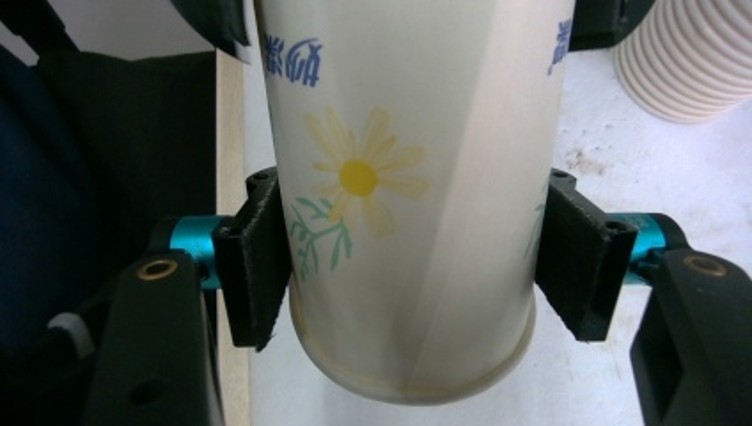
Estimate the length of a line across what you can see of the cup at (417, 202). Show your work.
True span ≈ 5.5 cm
Endpoints: (284, 202), (543, 202)
Span in pixels = 543 - 284 = 259 px
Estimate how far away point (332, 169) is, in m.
0.069
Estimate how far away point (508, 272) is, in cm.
8.1
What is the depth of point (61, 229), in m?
0.236
